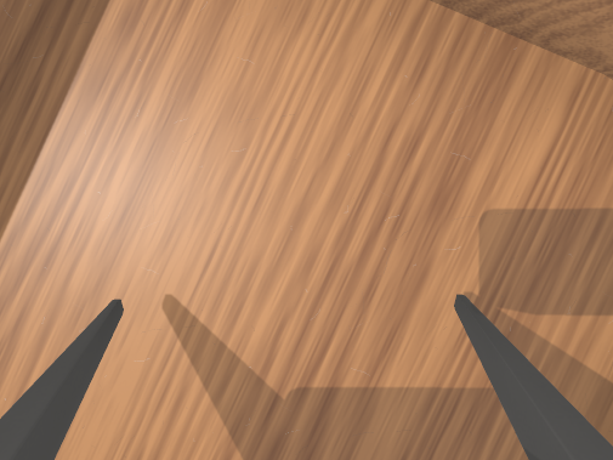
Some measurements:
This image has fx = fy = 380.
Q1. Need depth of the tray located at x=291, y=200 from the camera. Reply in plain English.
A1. The tray located at x=291, y=200 sits about 135 mm away.

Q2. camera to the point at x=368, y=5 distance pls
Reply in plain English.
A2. Looks like 132 mm.

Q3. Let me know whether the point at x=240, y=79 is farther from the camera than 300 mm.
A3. Nope

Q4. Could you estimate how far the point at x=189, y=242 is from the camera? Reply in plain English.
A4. About 136 mm from the camera.

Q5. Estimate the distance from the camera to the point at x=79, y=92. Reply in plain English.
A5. Estimated at 135 mm.

